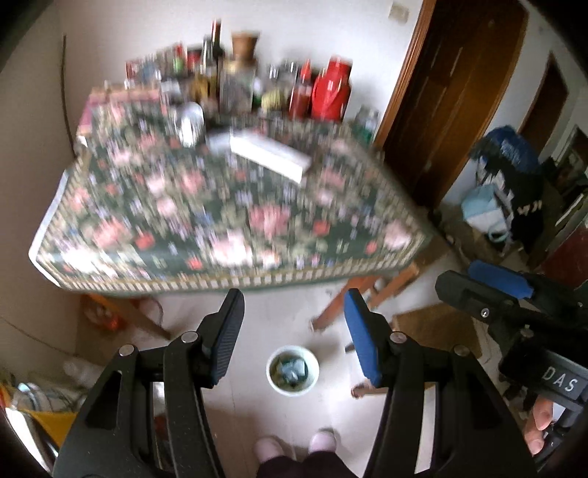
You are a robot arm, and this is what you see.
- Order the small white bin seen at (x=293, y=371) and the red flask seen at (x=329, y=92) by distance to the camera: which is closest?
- Going with the red flask.
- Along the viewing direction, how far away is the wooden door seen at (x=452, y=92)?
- 109.2 cm, roughly.
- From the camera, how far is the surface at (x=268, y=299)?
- About 99.1 cm.
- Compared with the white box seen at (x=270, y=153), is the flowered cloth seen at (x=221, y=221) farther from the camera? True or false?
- False
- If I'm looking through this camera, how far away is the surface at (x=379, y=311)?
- It's 103.6 cm away.
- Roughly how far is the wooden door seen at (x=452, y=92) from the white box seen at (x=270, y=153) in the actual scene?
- They're about 166.4 cm apart.
